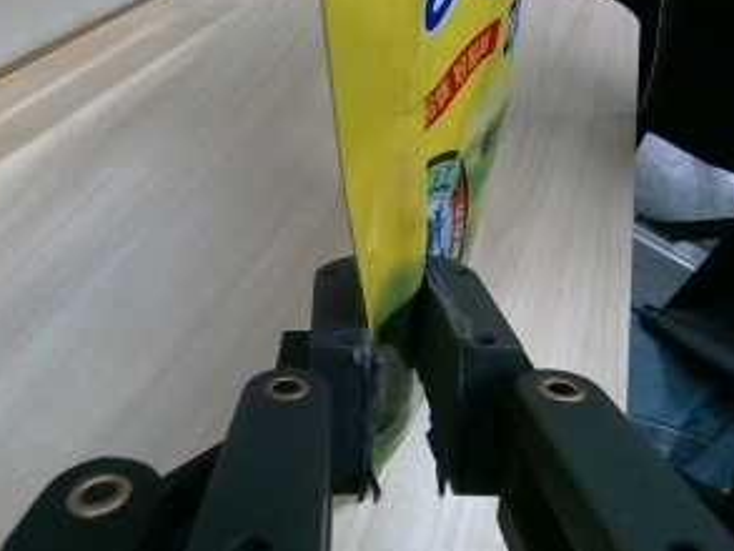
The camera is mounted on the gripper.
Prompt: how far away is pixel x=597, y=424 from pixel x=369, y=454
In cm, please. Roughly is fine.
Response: 3 cm

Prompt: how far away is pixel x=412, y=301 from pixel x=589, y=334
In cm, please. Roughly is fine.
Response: 16 cm

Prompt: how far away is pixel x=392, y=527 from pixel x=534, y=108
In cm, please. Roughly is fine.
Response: 25 cm

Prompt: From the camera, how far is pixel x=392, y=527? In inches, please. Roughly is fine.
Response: 6 in

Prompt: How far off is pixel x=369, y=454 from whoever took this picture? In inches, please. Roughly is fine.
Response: 3 in

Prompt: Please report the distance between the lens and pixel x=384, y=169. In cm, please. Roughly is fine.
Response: 7 cm

